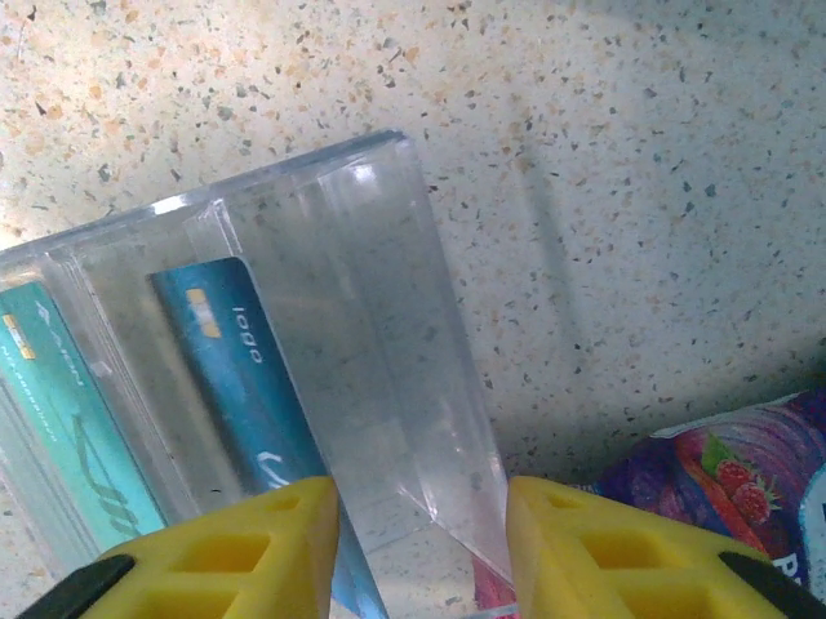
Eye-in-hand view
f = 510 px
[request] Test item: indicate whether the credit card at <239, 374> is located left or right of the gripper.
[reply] left
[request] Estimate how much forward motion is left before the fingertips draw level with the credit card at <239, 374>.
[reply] 1.4 cm
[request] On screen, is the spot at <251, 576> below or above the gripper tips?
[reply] below
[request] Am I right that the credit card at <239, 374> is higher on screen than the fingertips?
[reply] yes
